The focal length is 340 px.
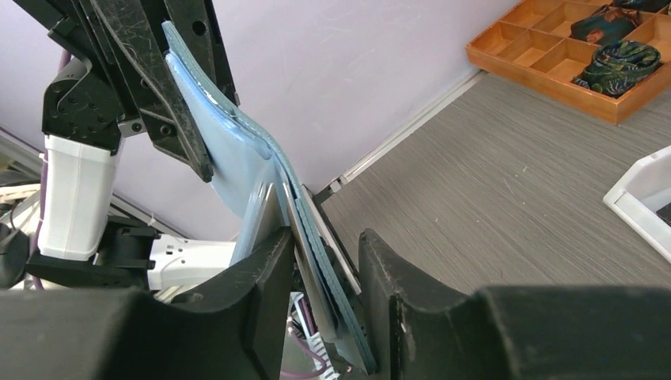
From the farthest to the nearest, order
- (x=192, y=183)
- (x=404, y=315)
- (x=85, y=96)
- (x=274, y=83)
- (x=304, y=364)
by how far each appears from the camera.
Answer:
1. (x=192, y=183)
2. (x=274, y=83)
3. (x=304, y=364)
4. (x=85, y=96)
5. (x=404, y=315)

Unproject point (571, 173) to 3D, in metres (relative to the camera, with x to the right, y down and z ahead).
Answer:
(0.368, -0.031, 0.519)

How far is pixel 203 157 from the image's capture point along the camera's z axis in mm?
178

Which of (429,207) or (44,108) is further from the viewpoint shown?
(429,207)

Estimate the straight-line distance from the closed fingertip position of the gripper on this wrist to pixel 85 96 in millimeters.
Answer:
244

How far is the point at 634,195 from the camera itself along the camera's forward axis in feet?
1.42

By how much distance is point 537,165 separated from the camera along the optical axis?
556 mm

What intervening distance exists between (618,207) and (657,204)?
48 mm

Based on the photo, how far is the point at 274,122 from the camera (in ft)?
2.39

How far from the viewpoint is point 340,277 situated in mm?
602

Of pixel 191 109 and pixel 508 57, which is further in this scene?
pixel 508 57

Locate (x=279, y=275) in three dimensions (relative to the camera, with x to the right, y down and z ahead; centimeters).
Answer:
(-1.6, 2.5, 10.8)

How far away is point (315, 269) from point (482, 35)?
0.79 metres

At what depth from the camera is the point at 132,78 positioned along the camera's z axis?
19.4 centimetres

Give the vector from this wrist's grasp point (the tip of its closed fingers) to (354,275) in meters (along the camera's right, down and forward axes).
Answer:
(0.045, 0.131, 0.481)

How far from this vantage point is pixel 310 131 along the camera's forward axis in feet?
2.53

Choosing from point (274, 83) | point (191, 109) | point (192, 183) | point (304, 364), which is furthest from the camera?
point (192, 183)

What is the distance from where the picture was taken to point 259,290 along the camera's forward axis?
81 mm

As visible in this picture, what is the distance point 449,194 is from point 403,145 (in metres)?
0.18

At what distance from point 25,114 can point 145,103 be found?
0.52 m

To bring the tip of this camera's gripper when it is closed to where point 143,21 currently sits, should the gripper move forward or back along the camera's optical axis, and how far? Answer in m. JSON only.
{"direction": "forward", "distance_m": 0.022}

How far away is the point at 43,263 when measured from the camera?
373 millimetres

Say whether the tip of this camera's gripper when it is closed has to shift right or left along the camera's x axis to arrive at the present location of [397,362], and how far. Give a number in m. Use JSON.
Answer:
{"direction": "right", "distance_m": 0.017}

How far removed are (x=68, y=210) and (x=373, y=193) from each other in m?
0.51

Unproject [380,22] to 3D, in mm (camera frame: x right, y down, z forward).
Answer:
(99, -342, 678)

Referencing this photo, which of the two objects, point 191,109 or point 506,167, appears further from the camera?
point 506,167

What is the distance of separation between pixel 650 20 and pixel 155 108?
729 millimetres
